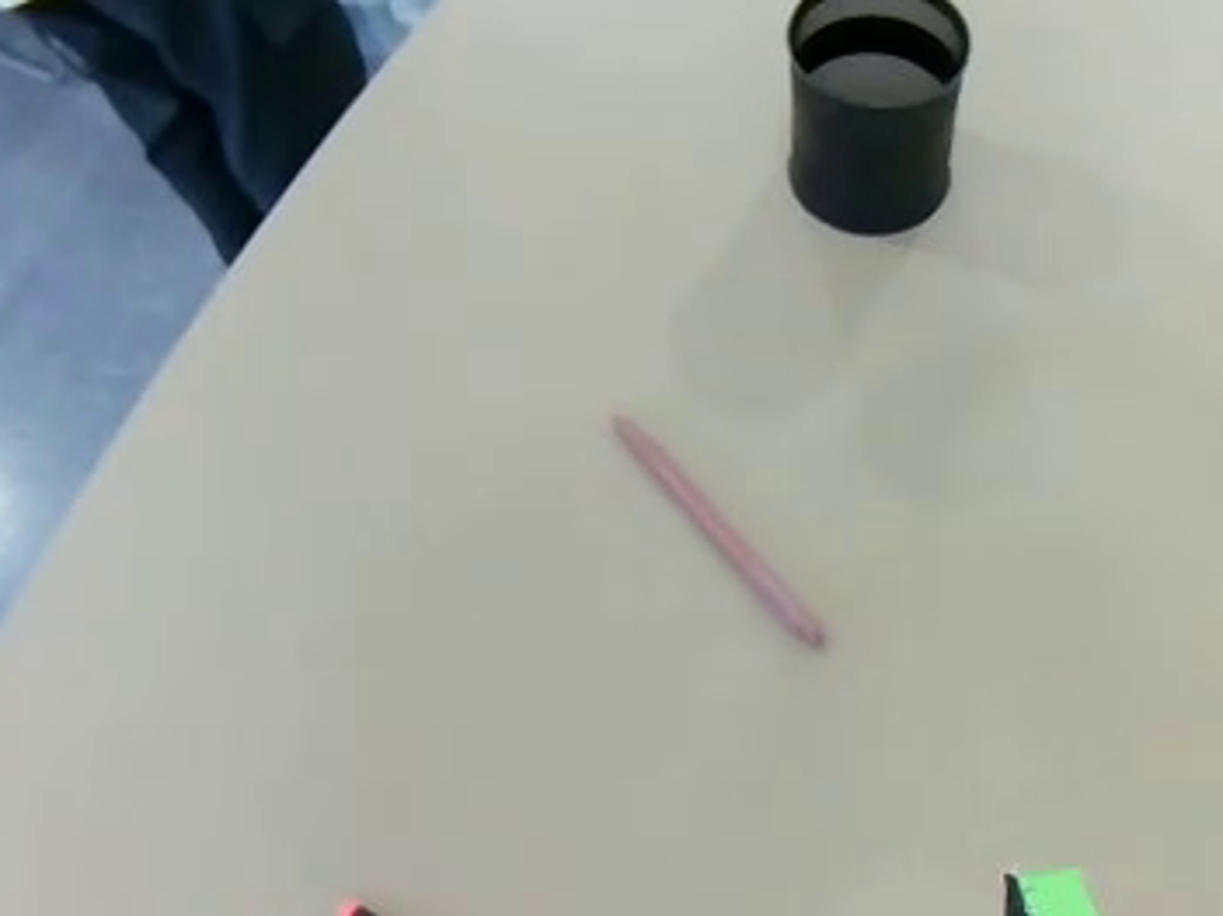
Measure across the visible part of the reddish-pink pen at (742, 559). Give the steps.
True span ≈ 14.3 cm
Edges: (616, 418), (821, 646)
Apparent span = √((821 - 616)² + (646 - 418)²) = 307 px
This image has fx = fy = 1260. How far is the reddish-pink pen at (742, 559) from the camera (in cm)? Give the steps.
Depth = focal length × true span / apparent span = 1260 × 14.3 / 307 = 58.7 cm
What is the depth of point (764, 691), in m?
0.537
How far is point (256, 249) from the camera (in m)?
0.646
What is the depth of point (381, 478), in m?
0.591
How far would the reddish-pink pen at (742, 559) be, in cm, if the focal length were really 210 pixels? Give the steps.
Depth = focal length × true span / apparent span = 210 × 14.3 / 307 = 9.8 cm
